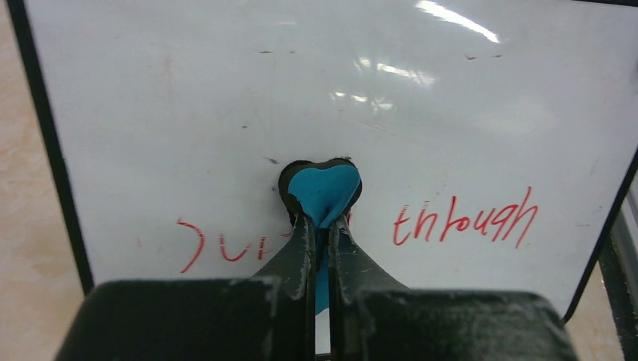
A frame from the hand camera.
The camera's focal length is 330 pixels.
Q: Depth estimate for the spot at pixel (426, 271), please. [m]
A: 0.185
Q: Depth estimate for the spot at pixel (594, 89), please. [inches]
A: 6.3
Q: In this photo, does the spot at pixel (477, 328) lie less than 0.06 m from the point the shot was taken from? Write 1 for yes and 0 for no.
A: 1
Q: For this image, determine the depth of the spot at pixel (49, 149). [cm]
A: 13.0
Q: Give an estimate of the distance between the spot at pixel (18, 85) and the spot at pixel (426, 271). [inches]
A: 16.0
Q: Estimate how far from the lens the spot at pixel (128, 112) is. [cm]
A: 13.0
